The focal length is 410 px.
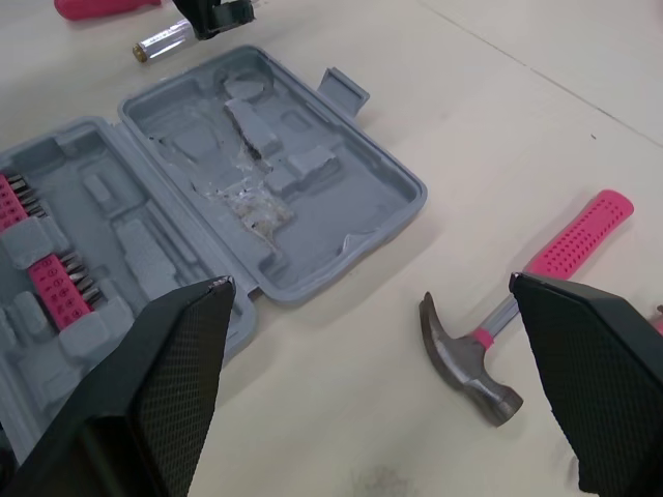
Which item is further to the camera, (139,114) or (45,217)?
(139,114)

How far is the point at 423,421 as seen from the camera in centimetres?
20.5

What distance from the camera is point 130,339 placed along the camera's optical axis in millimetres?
69

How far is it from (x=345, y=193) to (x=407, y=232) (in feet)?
0.155

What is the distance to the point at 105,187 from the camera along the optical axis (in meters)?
0.264

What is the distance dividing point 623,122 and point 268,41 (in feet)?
0.995

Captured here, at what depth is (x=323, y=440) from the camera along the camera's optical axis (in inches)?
7.81

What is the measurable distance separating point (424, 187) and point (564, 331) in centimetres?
18.0

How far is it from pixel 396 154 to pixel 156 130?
6.89 inches

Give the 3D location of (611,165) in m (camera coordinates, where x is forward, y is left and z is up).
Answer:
(0.296, -0.202, 0.062)

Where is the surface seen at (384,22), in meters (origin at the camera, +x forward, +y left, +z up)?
(0.385, -0.047, 0.215)

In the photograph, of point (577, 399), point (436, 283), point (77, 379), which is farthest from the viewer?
point (436, 283)

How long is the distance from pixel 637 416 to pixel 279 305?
0.611 feet

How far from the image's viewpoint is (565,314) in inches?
3.07

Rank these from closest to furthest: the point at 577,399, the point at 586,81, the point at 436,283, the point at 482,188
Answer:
the point at 577,399
the point at 436,283
the point at 482,188
the point at 586,81

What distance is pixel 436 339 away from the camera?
0.214 metres

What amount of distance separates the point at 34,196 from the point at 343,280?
206 mm

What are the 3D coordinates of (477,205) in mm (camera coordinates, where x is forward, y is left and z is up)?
(272, -95, 29)

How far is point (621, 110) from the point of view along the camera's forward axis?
1.078 ft

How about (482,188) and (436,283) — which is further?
(482,188)

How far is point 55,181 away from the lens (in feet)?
0.881

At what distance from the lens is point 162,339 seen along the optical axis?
0.067 metres

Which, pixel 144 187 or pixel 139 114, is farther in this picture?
pixel 139 114
